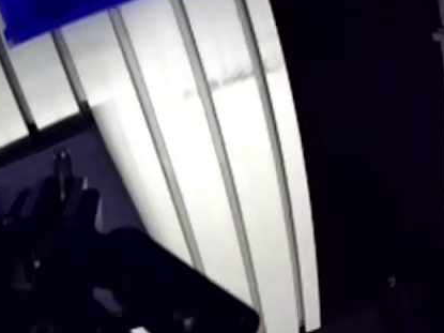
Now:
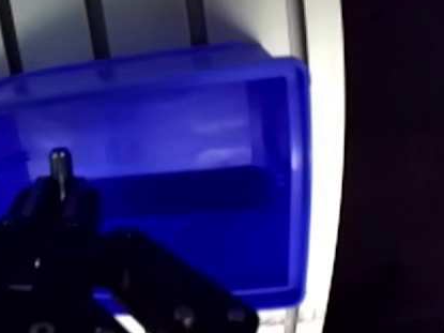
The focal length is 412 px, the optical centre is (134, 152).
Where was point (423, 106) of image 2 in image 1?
[357, 16]
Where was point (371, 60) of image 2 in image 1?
out of view
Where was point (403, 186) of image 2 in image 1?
[360, 94]
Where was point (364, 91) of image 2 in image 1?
[299, 13]
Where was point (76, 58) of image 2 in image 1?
out of view
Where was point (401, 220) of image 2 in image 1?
[367, 127]
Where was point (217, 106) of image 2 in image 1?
out of view
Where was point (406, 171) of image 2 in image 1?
[358, 80]
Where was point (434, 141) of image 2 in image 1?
[378, 47]
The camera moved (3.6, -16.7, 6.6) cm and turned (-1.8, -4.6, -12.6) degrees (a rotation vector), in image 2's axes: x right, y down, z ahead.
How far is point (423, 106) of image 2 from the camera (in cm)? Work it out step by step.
Same point in image 1: (357, 16)
Lens distortion: too large to triangulate
Depth by eye ≈ 104.5 cm
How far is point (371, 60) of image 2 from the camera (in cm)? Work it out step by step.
Same point in image 1: out of view, so can't triangulate
Depth by eye ≈ 102.3 cm
